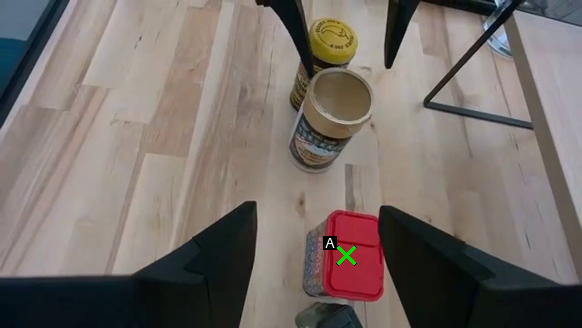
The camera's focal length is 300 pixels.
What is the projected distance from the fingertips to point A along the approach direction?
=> 9.3 centimeters.
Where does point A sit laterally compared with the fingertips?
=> Right by 3.0 centimeters.
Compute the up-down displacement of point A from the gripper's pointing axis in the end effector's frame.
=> Down by 8.8 centimeters.
